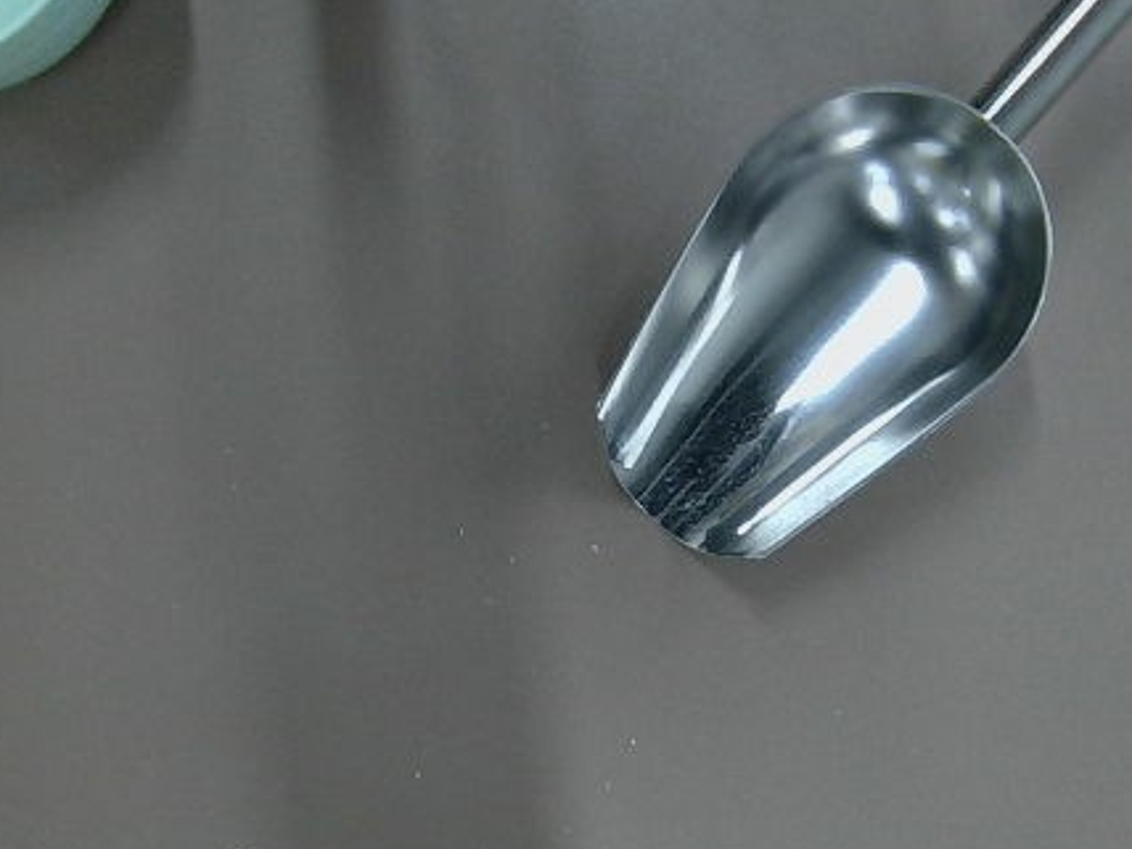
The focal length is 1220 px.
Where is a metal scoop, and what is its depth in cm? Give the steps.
Position in the image: (834, 316)
Edges: (775, 127), (1041, 304)
Size in the image = sqrt((1041 - 775)^2 + (304 - 127)^2) = 320 px
Physical size ≈ 9.2 cm
Distance = focal length * physical size / size in the image = 1220 * 9.2 / 320 = 35.1 cm
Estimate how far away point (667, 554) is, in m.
0.387
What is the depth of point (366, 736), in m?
0.393
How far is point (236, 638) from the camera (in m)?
0.399
